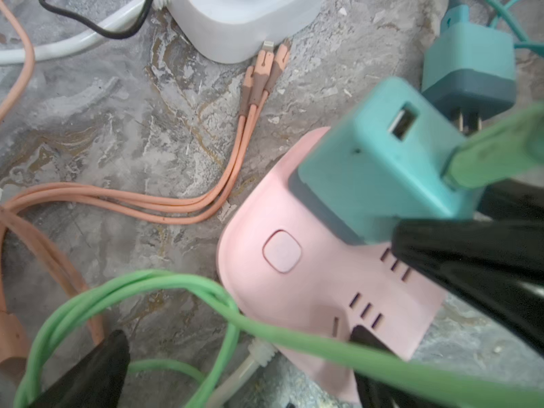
Operator: Which gripper side, left or right, should face the teal plug at (469, 63) for a sideways push, as the camera sees it?
Robot: right
Operator: Sweeping your eyes across the image from right to left, which do you reach first, the teal charger at (367, 180) or the teal plug at (469, 63)?
Robot: the teal plug
Operator: If the teal charger at (367, 180) is ranked as more distant from the camera than the teal plug at (469, 63), is that ranking correct or wrong?
Robot: wrong
Operator: If a fog effect that thickens with distance were added to this image, which of the pink socket block at (304, 282) or the teal charger at (367, 180) would stay more clearly visible?
Robot: the teal charger
Operator: Which of the pink socket block at (304, 282) or the teal charger at (367, 180) sits with a smaller gap to the image's lower border?
Robot: the pink socket block
